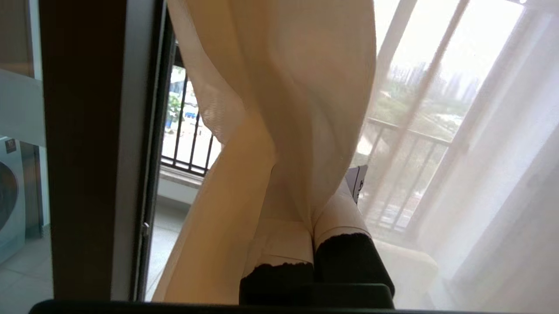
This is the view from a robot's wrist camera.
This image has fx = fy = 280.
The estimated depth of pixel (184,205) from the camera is 1.95 meters.
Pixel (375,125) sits 1.86 meters from the camera.
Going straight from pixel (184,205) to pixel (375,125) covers 1.41 meters.
